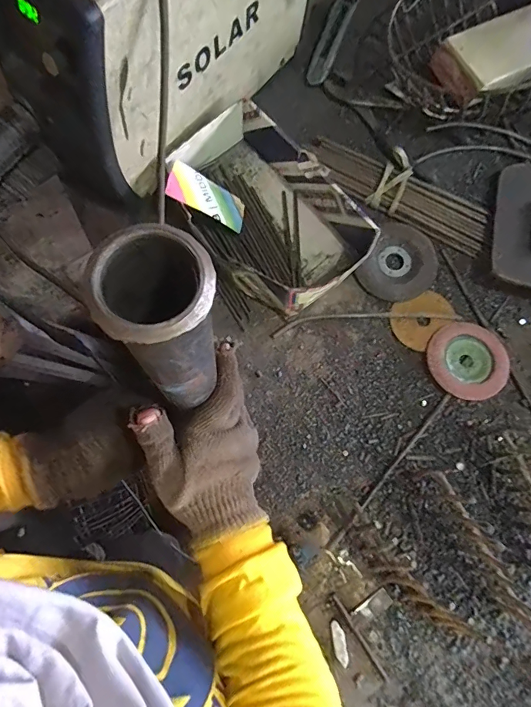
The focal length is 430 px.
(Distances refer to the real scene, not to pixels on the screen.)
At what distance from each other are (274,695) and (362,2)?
0.781 m

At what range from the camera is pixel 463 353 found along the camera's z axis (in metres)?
0.488

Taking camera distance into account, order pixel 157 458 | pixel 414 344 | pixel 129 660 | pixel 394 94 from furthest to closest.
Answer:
pixel 394 94 > pixel 414 344 > pixel 157 458 > pixel 129 660

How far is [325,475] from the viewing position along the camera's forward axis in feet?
1.484

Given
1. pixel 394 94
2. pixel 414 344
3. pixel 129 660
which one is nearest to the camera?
pixel 129 660

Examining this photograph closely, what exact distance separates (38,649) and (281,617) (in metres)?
0.174

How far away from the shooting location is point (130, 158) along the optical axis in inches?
17.20

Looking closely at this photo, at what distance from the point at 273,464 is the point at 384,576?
154 millimetres

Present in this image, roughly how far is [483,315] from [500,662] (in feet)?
1.167

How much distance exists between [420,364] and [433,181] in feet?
0.776

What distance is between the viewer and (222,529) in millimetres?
334

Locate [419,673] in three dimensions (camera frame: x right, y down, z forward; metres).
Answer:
(0.145, 0.303, 0.402)

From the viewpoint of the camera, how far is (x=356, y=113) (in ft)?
1.844

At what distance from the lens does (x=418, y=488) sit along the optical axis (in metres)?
0.450

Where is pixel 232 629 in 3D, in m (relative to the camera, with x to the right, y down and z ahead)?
(-0.025, 0.203, 0.310)

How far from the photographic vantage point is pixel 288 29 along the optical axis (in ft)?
1.712

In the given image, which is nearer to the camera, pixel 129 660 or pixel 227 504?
pixel 129 660

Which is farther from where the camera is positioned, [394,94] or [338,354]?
[394,94]

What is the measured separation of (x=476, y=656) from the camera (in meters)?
0.408

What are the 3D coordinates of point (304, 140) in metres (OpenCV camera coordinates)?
(0.049, -0.271, 0.543)

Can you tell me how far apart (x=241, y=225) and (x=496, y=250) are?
0.987 ft

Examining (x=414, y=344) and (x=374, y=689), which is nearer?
(x=374, y=689)

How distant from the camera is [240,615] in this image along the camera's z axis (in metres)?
0.310
